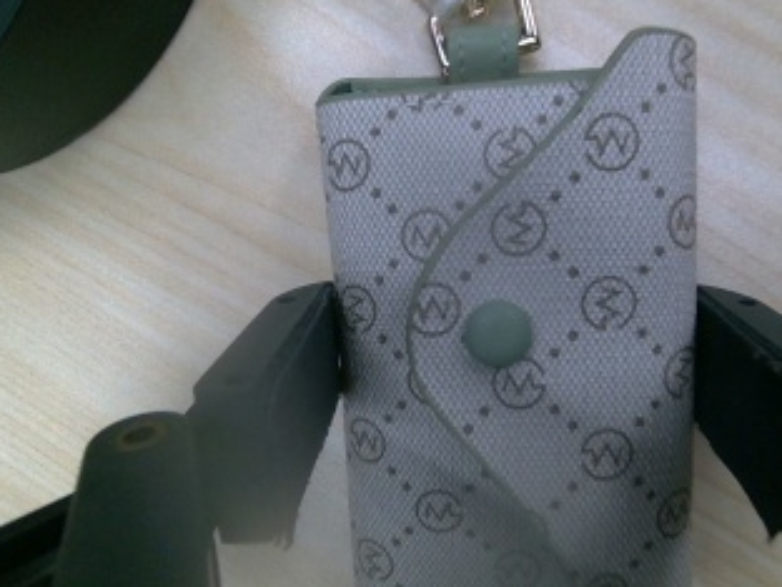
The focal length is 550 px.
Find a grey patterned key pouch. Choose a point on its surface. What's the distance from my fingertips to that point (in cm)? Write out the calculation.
Where the fingertips would meet: at (502, 327), depth ≈ 11.2 cm
Grey patterned key pouch: at (510, 181), depth ≈ 8.2 cm
Ahead = object depth − fingertip depth = 8.2 − 11.2 = -3.0 cm
Right of the fingertips ≈ -0.1 cm
Down from the fingertips ≈ -2.4 cm
Distance = √(ahead² + right² + down²) = √((-3.0)² + (-0.1)² + (-2.4)²) = 3.8 cm
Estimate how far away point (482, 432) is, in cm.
7.8
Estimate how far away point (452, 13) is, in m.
0.096
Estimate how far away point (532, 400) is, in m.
0.076
